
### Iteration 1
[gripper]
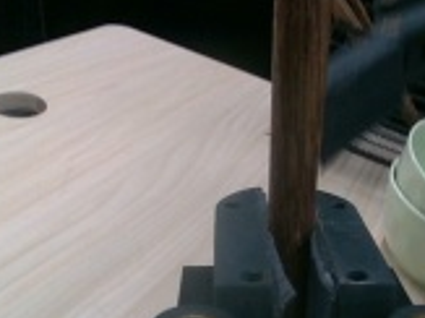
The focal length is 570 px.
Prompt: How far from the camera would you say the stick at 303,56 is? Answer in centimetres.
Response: 6.4 cm or so.

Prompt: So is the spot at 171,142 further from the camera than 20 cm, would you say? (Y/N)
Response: Y

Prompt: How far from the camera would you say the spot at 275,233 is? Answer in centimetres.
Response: The camera is 7.8 cm from the spot at 275,233.

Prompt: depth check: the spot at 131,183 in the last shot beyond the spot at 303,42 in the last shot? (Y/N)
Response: Y

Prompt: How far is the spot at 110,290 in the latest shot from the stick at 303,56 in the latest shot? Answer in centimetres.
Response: That's roughly 29.7 cm.


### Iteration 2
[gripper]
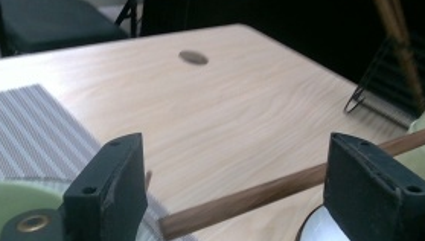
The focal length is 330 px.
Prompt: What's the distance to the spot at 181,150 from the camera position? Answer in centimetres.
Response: Depth: 34.9 cm.

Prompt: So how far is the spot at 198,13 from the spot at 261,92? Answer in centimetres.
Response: Straight line: 121.6 cm.

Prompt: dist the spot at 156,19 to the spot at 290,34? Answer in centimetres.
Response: Roughly 69.1 cm.

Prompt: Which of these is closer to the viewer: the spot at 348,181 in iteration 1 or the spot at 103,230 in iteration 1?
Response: It's the spot at 103,230 in iteration 1.


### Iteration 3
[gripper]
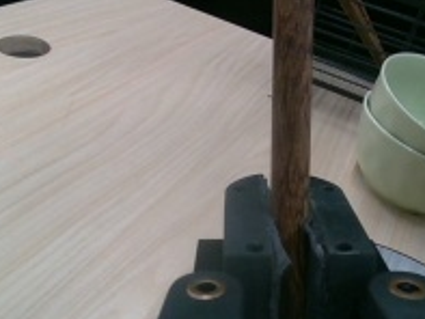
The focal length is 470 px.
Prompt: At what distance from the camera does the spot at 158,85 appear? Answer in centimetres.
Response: About 45.6 cm from the camera.


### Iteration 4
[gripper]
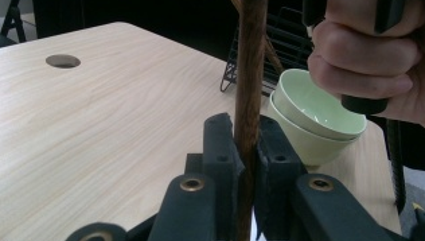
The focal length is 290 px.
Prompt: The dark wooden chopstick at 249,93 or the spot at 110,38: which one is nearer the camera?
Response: That would be the dark wooden chopstick at 249,93.


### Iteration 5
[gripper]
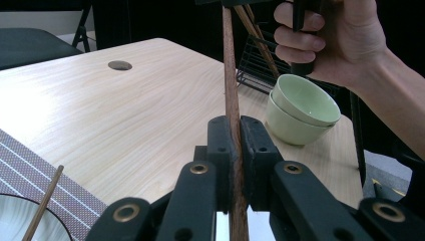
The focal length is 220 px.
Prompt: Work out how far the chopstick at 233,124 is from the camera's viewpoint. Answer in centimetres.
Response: I'd say 10.5 cm.

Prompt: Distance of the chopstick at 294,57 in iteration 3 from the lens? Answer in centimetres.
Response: Approximately 8.3 cm.


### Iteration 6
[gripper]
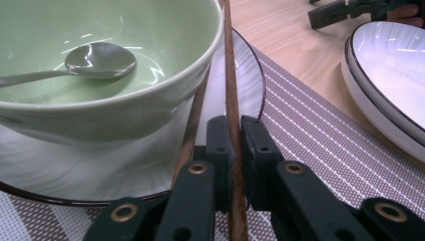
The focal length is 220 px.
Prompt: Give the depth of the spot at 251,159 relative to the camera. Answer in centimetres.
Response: Depth: 7.9 cm.

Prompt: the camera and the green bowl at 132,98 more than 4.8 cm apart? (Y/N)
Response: Y

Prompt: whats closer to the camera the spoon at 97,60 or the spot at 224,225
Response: That would be the spot at 224,225.

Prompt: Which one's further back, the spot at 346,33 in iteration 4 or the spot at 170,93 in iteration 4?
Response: That would be the spot at 170,93 in iteration 4.

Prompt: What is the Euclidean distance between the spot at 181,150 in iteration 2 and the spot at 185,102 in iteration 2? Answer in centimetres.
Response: Just about 9.5 cm.

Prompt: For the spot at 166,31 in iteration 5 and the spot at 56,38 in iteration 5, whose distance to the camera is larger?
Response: The spot at 166,31 in iteration 5, by depth.

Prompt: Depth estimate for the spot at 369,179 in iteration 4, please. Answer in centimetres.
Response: 40.0 cm from the camera.

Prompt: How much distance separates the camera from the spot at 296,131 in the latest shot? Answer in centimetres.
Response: 17.1 cm, roughly.

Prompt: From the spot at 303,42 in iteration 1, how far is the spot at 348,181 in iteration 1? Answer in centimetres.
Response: Estimated: 45.4 cm.

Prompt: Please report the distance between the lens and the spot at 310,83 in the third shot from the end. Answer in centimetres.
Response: It's about 40.6 cm away.

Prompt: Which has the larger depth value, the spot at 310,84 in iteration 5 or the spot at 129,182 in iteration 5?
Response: The spot at 310,84 in iteration 5, by depth.

